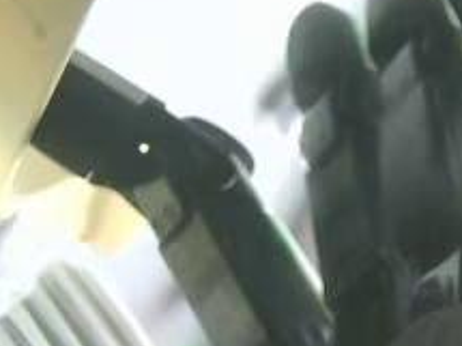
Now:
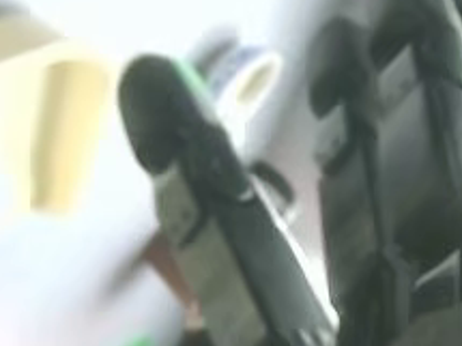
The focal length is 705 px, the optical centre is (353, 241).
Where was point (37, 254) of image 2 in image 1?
[109, 263]
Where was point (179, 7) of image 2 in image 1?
[264, 33]
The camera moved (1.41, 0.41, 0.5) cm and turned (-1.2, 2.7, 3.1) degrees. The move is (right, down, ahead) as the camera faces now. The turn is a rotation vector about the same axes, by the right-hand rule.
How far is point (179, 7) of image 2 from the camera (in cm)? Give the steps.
In image 1: (264, 33)
Lens distortion: small
Without the rotation = (264, 33) rotated by (1.2, -2.7, -3.1) degrees = (218, 21)
Disparity in x = 218 − 179 = 39 px
Pixels from centre = 218 − 353 = -135 px
Depth = (focal length × move right − pixels from centre × move ahead) ÷ disparity = (705 × 1.41 − (-135) × 0.5) ÷ 39 = (994.05 − (-67.5)) ÷ 39 = 1061.55 ÷ 39 = 27.2 cm
